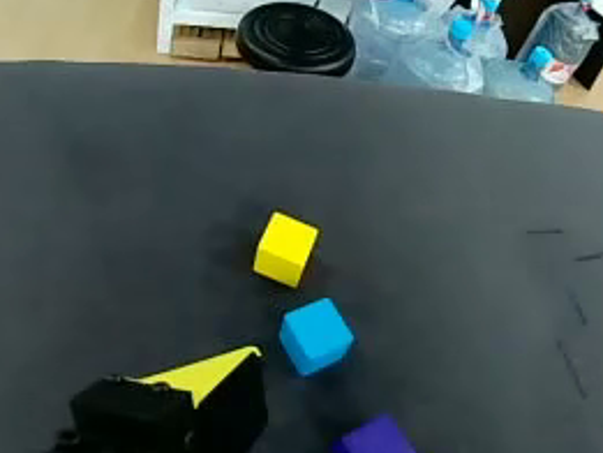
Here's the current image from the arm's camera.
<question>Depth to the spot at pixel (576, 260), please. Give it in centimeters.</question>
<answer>The spot at pixel (576, 260) sits about 37.5 centimeters away.</answer>
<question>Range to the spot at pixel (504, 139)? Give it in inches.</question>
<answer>The camera is 17.9 inches from the spot at pixel (504, 139).</answer>
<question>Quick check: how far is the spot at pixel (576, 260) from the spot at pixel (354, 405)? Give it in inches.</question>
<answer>Approximately 9.6 inches.</answer>
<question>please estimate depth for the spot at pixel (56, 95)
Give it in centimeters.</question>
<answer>I'd estimate 35.7 centimeters.</answer>
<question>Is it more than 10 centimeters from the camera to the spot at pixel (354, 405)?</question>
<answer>yep</answer>
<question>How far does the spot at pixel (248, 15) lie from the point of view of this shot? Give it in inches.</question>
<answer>45.5 inches or so.</answer>
